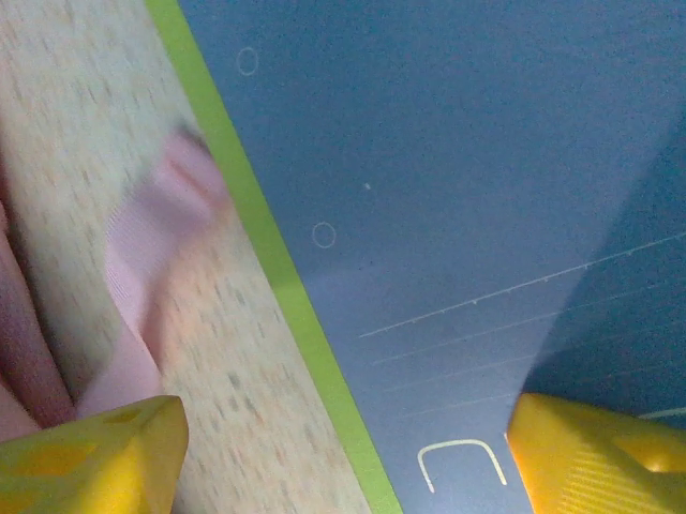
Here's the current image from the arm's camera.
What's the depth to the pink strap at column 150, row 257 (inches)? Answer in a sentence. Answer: The pink strap at column 150, row 257 appears at a camera distance of 6 in.
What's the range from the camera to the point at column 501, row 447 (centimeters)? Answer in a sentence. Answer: Along the camera's viewing axis, the point at column 501, row 447 is 10 cm out.
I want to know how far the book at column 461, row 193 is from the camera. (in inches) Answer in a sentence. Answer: The camera is separated from the book at column 461, row 193 by 3 in.
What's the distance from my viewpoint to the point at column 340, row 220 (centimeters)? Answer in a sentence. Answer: The point at column 340, row 220 appears at a camera distance of 10 cm.
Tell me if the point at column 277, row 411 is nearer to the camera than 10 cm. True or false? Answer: false
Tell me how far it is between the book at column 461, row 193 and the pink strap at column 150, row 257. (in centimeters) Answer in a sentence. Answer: The estimated distance from the pink strap at column 150, row 257 to the book at column 461, row 193 is 10 cm.
